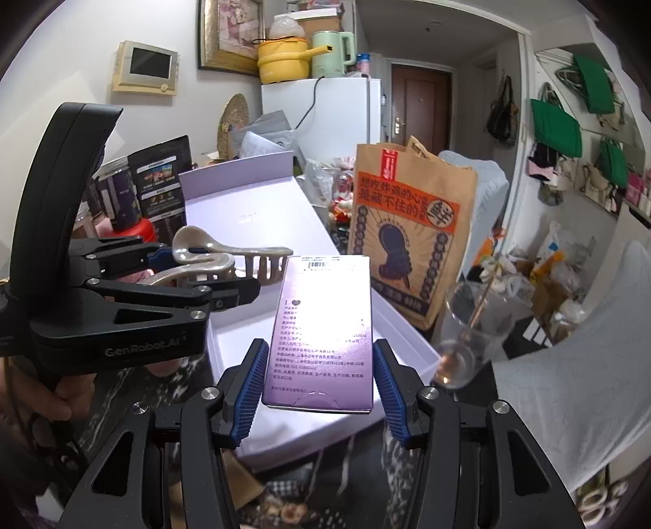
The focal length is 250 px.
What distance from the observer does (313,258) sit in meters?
0.150

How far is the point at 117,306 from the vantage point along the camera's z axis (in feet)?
0.258

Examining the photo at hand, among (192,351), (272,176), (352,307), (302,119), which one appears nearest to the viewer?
(192,351)

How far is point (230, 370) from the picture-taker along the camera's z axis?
0.091 m

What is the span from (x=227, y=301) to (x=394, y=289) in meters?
0.261

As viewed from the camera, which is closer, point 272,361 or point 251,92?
point 272,361

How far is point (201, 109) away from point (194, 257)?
2.685 ft

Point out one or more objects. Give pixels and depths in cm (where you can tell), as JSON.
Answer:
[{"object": "brown paper bag", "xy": [411, 240], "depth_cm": 29.9}, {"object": "dark marbled tabletop", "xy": [334, 480], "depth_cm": 18.6}, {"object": "clear glass", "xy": [468, 337]}, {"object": "flat purple carton", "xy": [323, 329], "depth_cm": 12.1}]

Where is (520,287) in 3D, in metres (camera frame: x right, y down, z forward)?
(1.471, 0.070, 1.418)

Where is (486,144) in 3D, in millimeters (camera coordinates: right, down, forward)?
(1689, -1362, 1871)

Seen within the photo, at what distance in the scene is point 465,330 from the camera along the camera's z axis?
0.203 metres

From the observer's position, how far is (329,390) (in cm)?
10.3

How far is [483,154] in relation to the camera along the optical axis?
1967 millimetres

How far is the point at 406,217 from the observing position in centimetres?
29.0

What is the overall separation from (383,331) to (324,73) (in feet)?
3.401

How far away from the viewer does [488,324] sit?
249mm

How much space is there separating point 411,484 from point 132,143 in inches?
32.89
